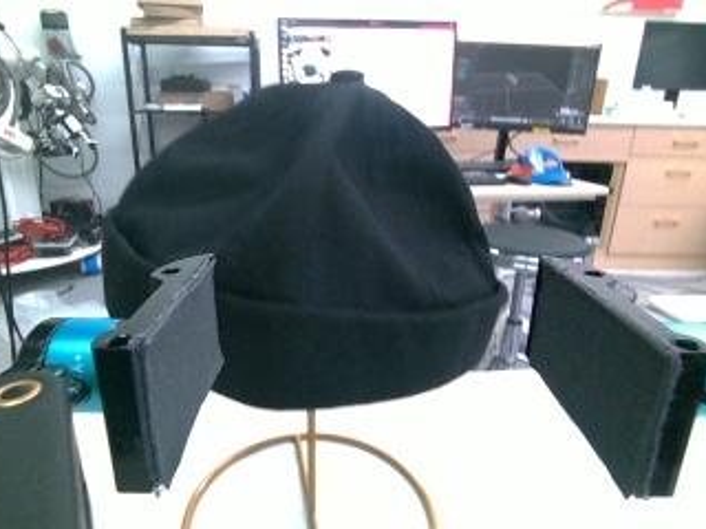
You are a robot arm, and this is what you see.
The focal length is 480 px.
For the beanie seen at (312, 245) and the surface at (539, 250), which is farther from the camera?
the surface at (539, 250)

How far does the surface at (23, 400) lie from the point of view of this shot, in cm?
5.9 centimeters

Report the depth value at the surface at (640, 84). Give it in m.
2.847 meters

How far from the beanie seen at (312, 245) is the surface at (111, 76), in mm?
3215 millimeters

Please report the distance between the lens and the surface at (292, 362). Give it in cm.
15.2 centimeters

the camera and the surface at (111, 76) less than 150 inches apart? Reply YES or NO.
YES

